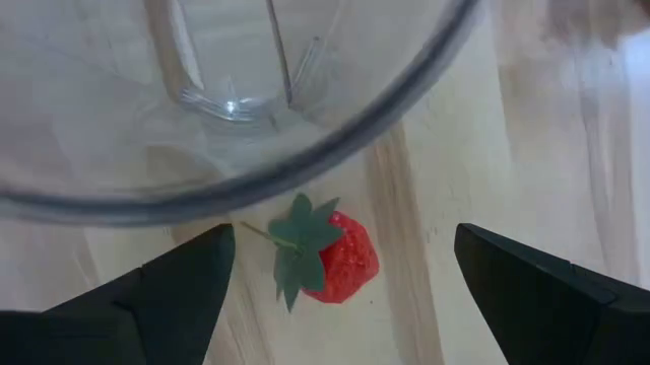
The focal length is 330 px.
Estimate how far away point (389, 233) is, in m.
0.138
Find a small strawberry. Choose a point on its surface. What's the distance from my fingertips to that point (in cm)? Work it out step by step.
Where the fingertips would meet: pixel (355, 238), depth ≈ 10.9 cm
Small strawberry: pixel (325, 258), depth ≈ 12.5 cm
Ahead = object depth − fingertip depth = 12.5 − 10.9 = 1.6 cm
Right of the fingertips ≈ -1.0 cm
Down from the fingertips ≈ 1.0 cm
Straight-line distance = √(ahead² + right² + down²) = √(1.6² + (-1.0)² + 1.0²) = 2.1 cm
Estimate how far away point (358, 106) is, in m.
0.131
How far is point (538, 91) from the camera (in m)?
0.138
